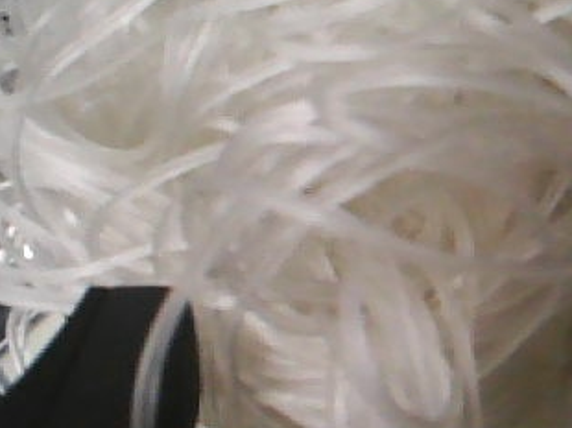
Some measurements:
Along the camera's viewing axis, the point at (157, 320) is 9.9 centimetres out.
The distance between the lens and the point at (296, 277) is 10.7 centimetres.
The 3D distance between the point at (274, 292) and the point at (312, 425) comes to 1.6 centimetres.
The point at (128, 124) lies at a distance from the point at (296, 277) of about 3.4 centimetres.
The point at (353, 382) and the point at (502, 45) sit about 4.4 centimetres from each other.
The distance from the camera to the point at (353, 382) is 10.5 centimetres.
